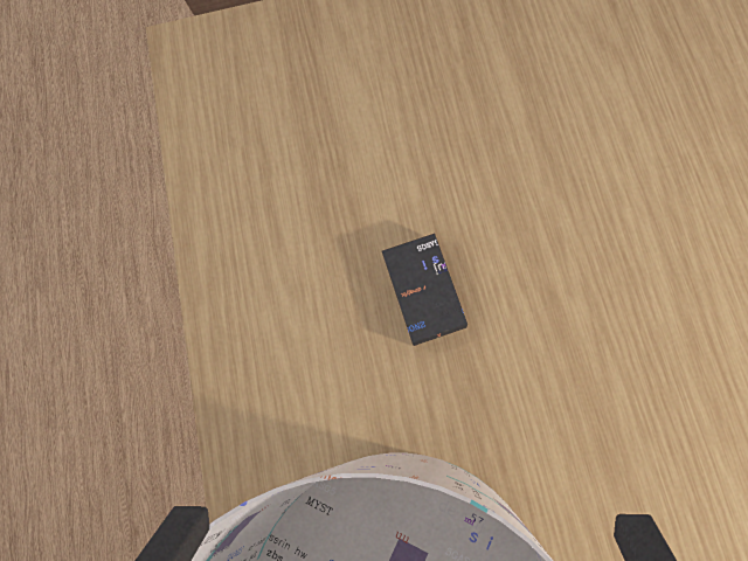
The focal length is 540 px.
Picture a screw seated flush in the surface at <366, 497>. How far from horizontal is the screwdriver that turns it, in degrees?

~90 degrees.

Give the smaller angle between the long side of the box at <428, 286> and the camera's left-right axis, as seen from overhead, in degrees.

~73 degrees.

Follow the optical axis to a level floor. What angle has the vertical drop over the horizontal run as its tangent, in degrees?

~74 degrees.

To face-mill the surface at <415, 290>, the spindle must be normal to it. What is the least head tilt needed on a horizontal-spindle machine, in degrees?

~90 degrees.

